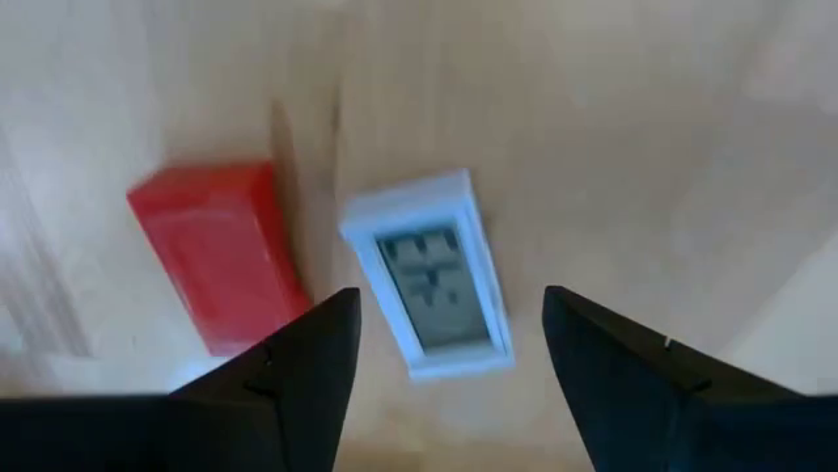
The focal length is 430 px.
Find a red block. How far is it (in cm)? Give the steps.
Location: (216, 256)
Edges: (169, 277), (281, 218)
Span in pixels = √((281 - 169)² + (277 - 218)²) = 127 px
Real span ≈ 3.6 cm
Distance from the camera = focal length · real span / span in pixels = 430 · 3.6 / 127 = 12.2 cm
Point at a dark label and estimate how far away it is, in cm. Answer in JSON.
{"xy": [432, 289], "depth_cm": 12.3}
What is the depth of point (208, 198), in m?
0.106
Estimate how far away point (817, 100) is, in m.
0.100
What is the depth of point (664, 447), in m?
0.062
